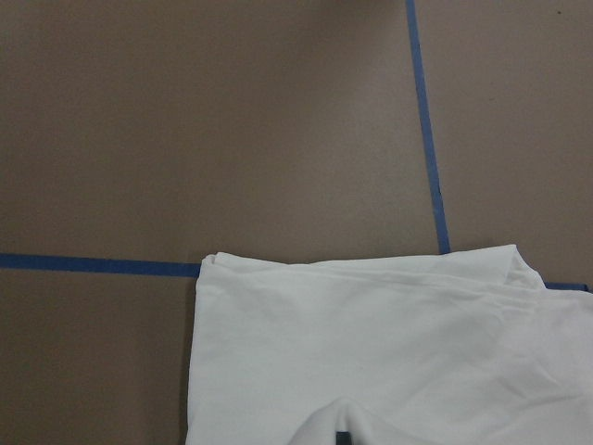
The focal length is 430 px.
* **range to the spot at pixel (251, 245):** 328 millimeters
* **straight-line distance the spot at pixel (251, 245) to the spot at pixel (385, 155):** 146 millimeters
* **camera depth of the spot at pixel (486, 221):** 372 millimeters
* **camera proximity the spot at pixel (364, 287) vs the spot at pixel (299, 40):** the spot at pixel (364, 287)
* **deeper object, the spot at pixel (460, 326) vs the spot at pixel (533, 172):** the spot at pixel (533, 172)
